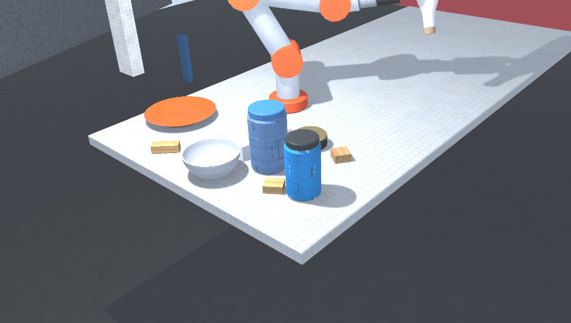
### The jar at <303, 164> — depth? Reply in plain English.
I'd say 1.05 meters.

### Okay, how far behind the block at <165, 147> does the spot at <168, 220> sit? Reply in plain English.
Depth difference is 1.26 meters.

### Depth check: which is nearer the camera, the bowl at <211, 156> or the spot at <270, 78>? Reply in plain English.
the bowl at <211, 156>

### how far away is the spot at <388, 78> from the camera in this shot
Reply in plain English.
1.67 meters or so.

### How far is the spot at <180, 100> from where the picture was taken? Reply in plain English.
Estimated at 1.55 meters.

